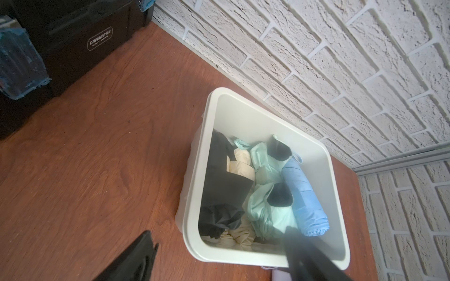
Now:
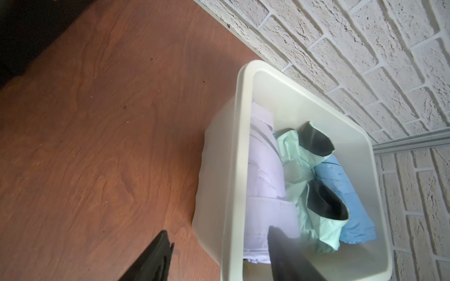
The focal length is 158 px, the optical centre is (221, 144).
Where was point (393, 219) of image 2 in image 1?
[383, 240]
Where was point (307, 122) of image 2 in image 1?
[272, 135]
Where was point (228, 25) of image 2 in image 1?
[217, 65]
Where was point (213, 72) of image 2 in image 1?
[202, 98]
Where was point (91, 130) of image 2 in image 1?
[101, 136]
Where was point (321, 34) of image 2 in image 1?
[290, 71]
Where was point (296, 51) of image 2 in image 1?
[273, 84]
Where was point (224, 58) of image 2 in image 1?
[211, 89]
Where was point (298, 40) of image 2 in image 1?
[273, 76]
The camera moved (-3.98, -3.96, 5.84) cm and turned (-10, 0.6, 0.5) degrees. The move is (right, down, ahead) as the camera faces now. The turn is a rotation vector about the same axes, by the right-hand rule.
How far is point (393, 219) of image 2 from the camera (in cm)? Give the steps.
Match in image 1: (383, 240)
Lens distortion: small, but non-square pixels can throw off triangulation
Depth: about 60.1 cm
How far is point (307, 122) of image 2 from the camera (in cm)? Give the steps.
Match in image 1: (272, 135)
Lens distortion: small
With the camera's turn undone = (272, 135) rotated by (10, -0.6, -0.5) degrees = (271, 106)
Shift in x = 271 - 307 = -36 px
Pixels from centre = 271 - 221 = 50 px
Depth = (focal length * move right - pixels from centre * move ahead) / shift = (158 * (-3.98) - 50 * 5.84) / (-36) = (-628.84 - 292) / (-36) = -920.84 / (-36) = 25.6 cm
